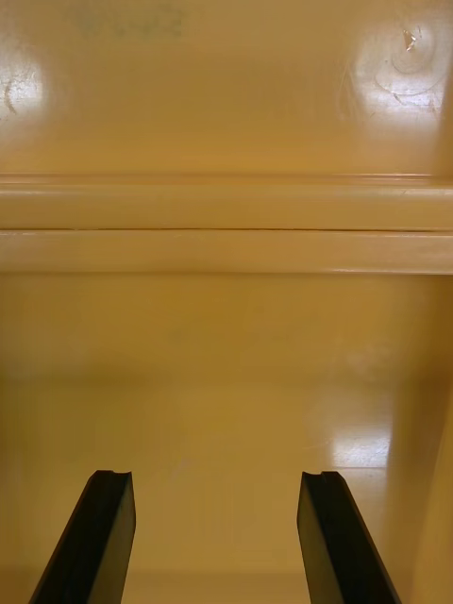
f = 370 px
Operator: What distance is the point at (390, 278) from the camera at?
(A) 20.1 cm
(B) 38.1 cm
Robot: A
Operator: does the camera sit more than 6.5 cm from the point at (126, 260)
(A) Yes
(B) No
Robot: A
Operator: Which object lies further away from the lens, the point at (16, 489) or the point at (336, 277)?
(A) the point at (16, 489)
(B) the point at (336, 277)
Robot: A
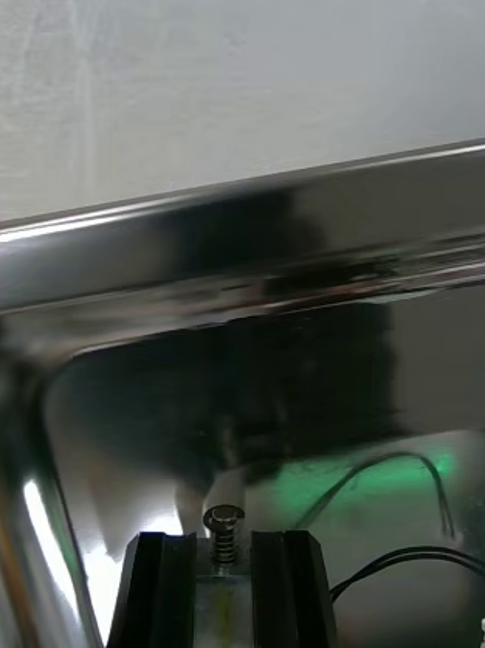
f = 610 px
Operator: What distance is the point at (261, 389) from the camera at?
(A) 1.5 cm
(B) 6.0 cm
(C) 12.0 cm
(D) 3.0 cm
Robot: C
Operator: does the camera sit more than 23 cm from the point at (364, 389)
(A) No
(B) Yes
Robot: A
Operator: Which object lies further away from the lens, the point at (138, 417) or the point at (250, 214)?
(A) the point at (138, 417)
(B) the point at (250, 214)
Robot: A
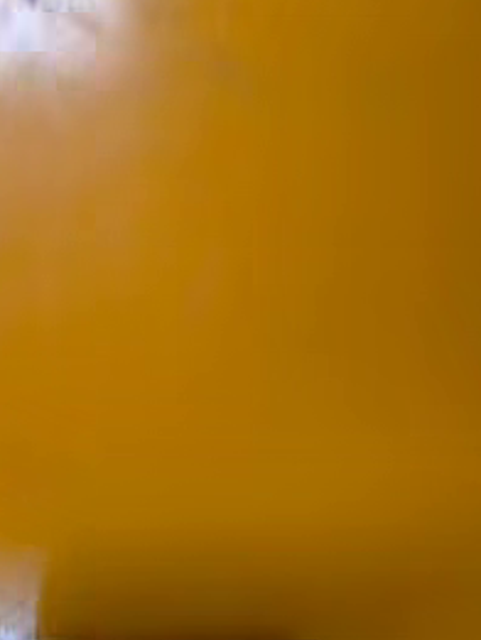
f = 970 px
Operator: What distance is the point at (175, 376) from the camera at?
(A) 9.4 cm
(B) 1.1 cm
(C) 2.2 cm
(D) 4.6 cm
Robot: A
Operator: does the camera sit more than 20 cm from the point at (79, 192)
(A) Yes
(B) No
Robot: B
